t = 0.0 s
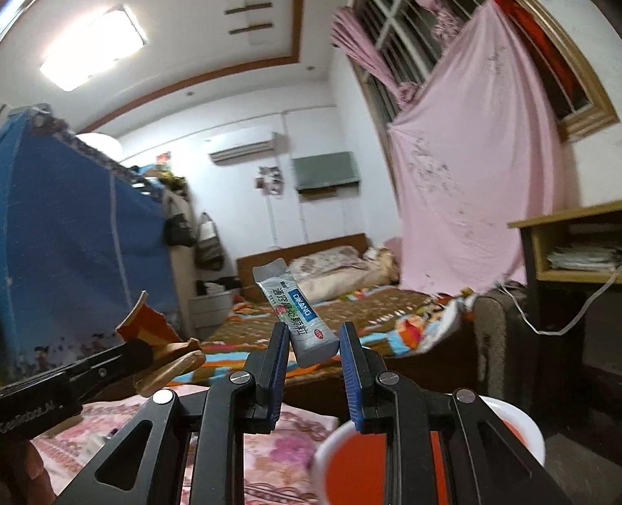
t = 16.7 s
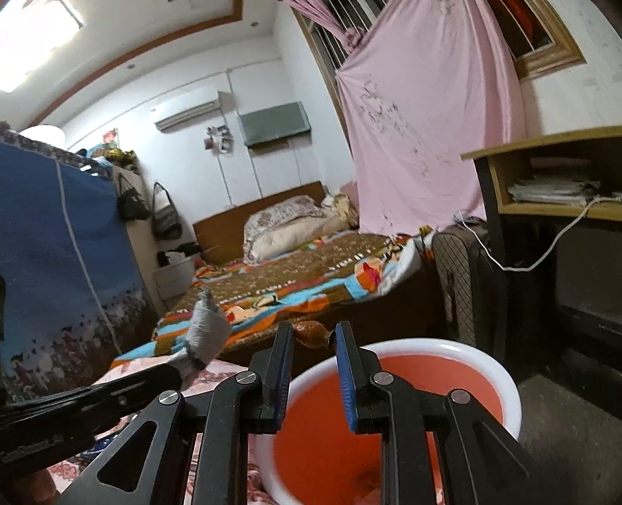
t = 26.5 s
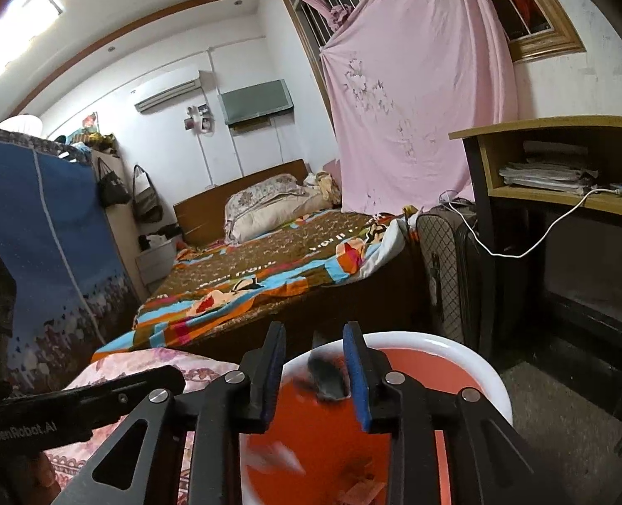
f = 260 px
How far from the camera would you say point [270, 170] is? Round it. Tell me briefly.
2.5 metres or so.
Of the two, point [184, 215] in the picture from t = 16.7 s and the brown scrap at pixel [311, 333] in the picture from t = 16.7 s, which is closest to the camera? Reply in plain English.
The brown scrap at pixel [311, 333] in the picture from t = 16.7 s.
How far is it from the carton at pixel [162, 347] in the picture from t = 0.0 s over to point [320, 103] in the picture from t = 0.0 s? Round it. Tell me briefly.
roughly 3.5 metres
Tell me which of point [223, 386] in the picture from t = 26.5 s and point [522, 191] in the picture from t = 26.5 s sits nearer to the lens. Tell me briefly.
Point [223, 386] in the picture from t = 26.5 s sits closer.
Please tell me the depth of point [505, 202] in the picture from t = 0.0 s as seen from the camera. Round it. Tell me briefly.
0.8 metres.
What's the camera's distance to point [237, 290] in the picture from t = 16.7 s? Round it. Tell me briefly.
Maybe 1.3 metres.
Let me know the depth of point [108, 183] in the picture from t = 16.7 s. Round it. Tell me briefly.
Close to 1.5 metres.
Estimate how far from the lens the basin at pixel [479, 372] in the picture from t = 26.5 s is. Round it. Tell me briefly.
Roughly 0.2 metres.
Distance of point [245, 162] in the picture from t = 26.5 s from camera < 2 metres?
No
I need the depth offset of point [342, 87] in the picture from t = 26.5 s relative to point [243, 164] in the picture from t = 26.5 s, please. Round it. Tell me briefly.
About -1.1 metres.
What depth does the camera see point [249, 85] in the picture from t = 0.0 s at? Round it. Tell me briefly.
Looks like 2.8 metres.
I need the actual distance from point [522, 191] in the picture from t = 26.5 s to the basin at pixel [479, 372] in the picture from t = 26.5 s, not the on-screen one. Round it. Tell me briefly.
roughly 0.4 metres
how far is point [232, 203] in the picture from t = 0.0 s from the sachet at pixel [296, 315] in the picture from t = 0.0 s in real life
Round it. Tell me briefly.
Roughly 2.9 metres in a straight line.
